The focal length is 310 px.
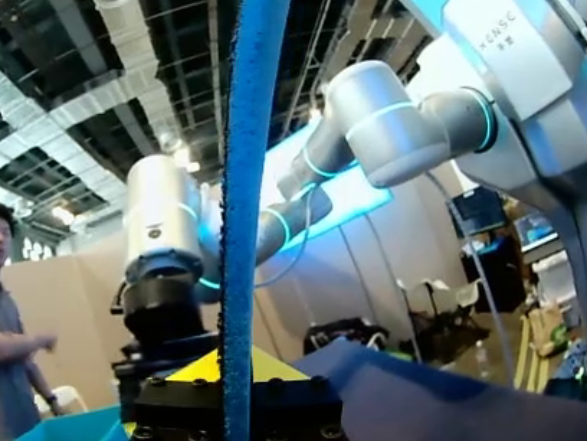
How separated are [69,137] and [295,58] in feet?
15.503

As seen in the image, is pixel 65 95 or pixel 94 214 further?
pixel 94 214

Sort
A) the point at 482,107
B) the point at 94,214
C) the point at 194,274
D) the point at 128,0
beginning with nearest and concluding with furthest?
the point at 194,274 < the point at 482,107 < the point at 128,0 < the point at 94,214

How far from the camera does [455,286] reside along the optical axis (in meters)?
2.347

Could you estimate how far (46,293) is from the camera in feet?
6.042

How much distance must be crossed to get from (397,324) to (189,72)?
201.99 inches

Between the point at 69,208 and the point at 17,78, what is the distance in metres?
3.595

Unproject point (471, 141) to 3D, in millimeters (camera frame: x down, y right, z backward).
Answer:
(-137, 318, -459)

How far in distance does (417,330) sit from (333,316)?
2.270 ft

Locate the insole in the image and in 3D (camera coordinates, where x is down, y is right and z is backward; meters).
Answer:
(251, 167), at (-0.010, -0.008, -0.055)

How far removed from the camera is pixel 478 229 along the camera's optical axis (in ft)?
7.404

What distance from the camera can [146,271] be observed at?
296 mm

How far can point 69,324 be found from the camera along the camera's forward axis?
1912mm

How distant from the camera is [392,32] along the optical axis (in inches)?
204.94

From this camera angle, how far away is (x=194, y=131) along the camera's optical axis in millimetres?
6310

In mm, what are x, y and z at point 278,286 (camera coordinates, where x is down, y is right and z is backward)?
(491, -107, -2254)

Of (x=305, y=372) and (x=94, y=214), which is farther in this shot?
(x=94, y=214)

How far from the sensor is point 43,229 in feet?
16.797
